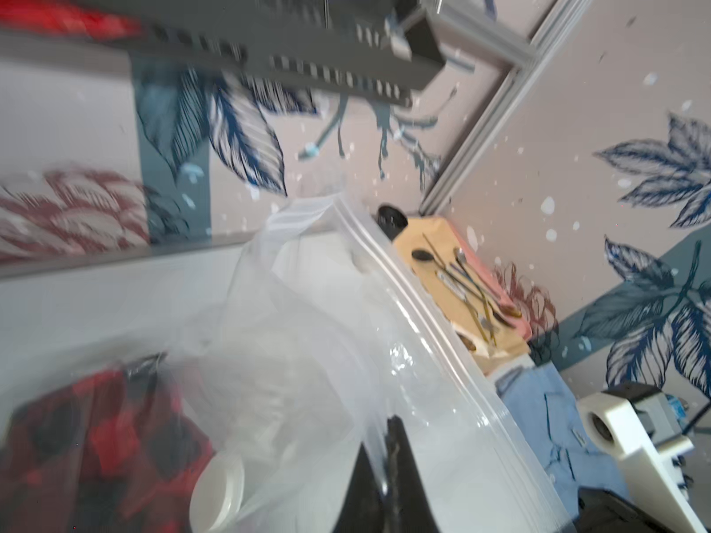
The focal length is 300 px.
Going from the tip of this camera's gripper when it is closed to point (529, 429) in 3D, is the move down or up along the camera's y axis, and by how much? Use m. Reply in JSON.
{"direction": "down", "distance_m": 0.227}

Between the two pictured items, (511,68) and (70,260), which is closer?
(70,260)

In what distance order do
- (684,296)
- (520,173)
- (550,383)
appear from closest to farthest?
(684,296), (550,383), (520,173)

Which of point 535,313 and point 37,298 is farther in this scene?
point 535,313

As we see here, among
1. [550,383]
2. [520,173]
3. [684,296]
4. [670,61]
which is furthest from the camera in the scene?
[520,173]

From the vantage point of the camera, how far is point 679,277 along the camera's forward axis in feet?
1.571

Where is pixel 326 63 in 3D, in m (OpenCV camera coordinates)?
(-0.023, -0.161, 0.254)

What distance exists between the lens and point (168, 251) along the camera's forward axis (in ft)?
1.619

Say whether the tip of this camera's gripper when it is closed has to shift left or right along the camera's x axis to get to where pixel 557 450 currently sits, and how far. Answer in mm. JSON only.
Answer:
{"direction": "right", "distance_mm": 354}

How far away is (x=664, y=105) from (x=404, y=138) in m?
0.456

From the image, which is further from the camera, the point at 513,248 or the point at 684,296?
the point at 513,248

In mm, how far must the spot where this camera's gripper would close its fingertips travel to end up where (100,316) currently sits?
440

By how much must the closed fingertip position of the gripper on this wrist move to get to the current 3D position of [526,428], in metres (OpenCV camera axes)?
(0.302, 0.226, 0.424)

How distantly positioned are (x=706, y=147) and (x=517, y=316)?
0.435 meters

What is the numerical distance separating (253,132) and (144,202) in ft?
0.599

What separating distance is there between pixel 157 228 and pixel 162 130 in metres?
0.151

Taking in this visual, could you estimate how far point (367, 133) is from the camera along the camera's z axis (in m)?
0.589

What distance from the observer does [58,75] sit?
324 mm

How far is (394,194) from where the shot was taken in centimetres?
78.4

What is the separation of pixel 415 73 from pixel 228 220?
402 mm

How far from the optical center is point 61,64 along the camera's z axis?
12.57 inches

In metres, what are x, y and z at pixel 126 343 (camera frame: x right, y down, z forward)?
(-0.275, 0.087, 0.390)

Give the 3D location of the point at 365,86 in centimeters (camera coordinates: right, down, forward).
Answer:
(1.1, -17.1, 30.0)

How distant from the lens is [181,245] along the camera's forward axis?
1.684ft

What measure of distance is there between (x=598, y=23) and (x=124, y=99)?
0.760m

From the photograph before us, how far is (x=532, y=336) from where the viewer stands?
71.1 cm

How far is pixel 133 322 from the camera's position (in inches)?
16.01
